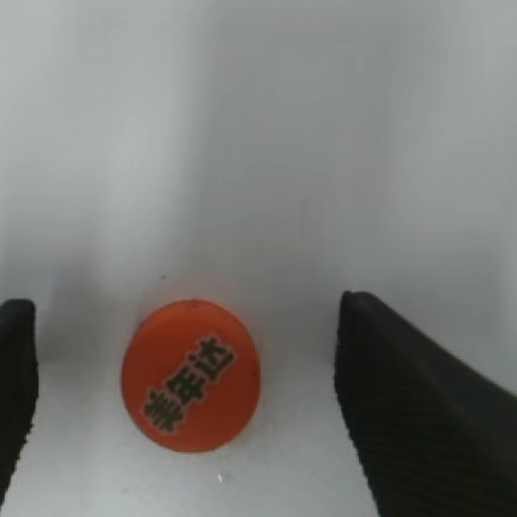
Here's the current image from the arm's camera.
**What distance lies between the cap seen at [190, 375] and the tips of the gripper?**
13 millimetres

